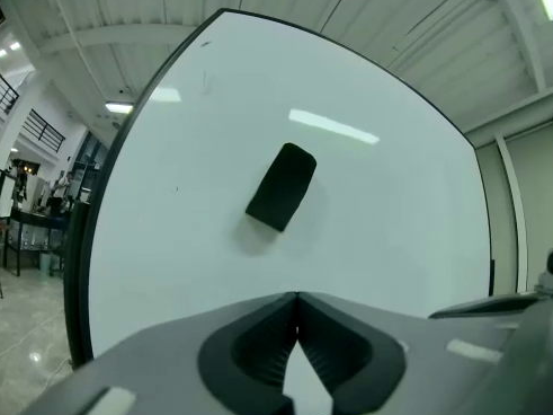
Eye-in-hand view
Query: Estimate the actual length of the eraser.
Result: around 101 mm
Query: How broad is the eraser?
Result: around 51 mm
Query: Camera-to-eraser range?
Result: around 193 mm
